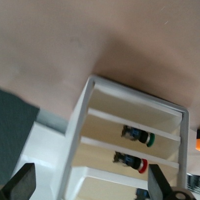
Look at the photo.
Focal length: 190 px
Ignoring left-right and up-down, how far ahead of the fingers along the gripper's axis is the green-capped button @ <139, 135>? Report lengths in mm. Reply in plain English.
The gripper's remaining advance to be level with the green-capped button @ <139, 135> is 297 mm.
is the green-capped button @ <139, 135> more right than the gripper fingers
Yes.
